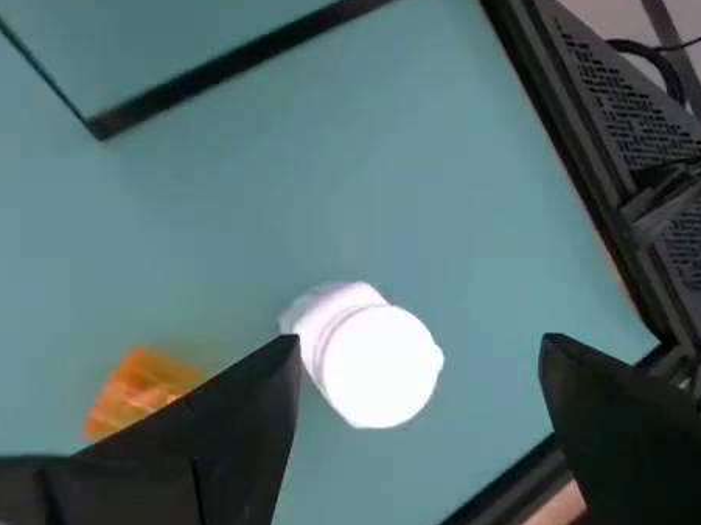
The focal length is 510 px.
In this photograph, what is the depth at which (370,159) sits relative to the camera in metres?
0.25

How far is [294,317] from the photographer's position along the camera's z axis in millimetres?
212

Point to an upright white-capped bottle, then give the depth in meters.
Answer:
[372,358], 0.158 meters

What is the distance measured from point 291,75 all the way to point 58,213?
11.8 centimetres

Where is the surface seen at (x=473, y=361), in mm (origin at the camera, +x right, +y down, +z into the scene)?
(63, 51, 257)

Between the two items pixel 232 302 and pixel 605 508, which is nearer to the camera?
pixel 605 508

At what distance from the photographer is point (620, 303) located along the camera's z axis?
281mm

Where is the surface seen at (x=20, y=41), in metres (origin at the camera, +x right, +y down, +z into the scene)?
(-0.135, -0.091, 0.211)

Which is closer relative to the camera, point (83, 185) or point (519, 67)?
point (83, 185)

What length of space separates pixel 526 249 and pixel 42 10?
0.815ft

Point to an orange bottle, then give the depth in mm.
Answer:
(137, 392), 192 mm

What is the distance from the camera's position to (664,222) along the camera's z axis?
0.853ft

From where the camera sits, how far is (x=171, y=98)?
8.84 inches

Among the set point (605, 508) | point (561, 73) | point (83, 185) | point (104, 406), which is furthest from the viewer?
point (561, 73)

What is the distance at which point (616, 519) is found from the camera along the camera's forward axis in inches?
3.04

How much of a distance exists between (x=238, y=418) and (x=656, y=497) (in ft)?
0.19

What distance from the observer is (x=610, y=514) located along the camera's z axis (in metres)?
0.08

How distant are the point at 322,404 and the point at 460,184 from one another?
0.426ft

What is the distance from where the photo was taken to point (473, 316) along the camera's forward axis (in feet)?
0.85
